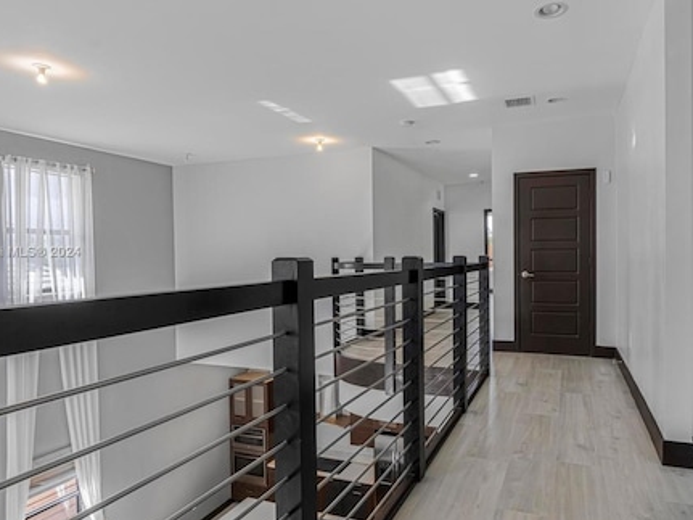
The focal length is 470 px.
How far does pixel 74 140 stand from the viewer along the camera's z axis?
575cm

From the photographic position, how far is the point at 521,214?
4.86 meters

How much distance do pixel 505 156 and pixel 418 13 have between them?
2692 mm

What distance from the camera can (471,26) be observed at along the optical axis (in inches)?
110

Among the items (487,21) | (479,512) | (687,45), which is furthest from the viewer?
(487,21)

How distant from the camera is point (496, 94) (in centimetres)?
400

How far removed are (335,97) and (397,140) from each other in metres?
1.80

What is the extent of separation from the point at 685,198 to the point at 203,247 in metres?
6.45

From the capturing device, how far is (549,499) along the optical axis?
6.13ft

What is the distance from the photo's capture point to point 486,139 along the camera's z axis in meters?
5.60

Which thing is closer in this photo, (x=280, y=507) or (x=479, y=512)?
(x=280, y=507)

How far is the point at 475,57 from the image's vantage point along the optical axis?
3.23 metres

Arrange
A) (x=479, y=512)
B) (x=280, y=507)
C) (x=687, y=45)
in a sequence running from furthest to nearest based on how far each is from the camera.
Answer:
(x=687, y=45), (x=479, y=512), (x=280, y=507)

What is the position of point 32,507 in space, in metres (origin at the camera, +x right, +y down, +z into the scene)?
(-3.41, 2.72, 5.53)

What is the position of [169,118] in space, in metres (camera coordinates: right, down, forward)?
(-1.76, -1.44, 4.89)

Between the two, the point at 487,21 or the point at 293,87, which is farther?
the point at 293,87

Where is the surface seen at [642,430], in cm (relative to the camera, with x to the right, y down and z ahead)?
(170, 98, 255)

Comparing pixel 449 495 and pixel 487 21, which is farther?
pixel 487 21

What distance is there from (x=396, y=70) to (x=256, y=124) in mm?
2089

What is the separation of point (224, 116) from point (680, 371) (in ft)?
14.5

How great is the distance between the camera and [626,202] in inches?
149

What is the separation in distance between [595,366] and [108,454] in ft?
18.9

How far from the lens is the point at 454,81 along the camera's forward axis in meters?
3.74
